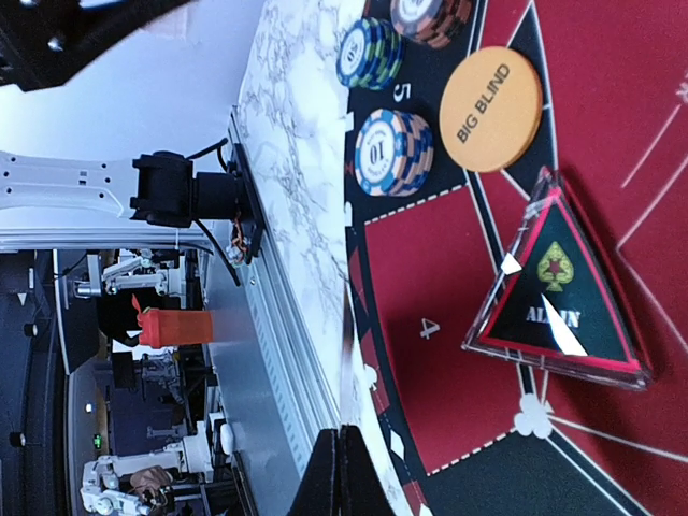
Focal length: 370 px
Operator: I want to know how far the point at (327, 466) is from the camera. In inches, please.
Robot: 2.9 inches
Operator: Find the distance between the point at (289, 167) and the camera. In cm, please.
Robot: 32.4 centimetres
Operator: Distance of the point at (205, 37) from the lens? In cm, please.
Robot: 49.9 centimetres
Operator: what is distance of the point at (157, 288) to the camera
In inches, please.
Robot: 49.6 inches
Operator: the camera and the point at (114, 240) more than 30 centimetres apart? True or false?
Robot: true
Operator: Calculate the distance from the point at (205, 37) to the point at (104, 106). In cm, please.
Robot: 21.0 centimetres
